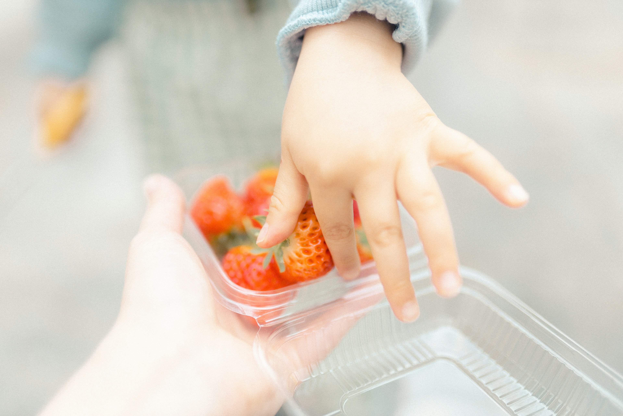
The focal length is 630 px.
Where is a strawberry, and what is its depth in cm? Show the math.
Position in the image: (303, 249)
Opposite edges: (300, 281), (308, 201)
Span in pixels = √((308 - 300)² + (281 - 201)²) = 80 px
Real span ≈ 2.8 cm
Depth = focal length × real span / span in pixels = 630 × 2.8 / 80 = 22.1 cm
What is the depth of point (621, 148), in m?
0.307
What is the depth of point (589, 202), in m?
0.315
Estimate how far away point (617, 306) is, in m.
0.295
